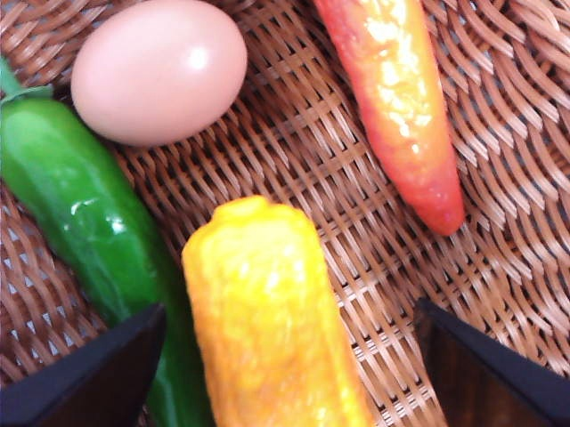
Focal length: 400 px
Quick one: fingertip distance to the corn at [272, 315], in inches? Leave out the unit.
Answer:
0.7
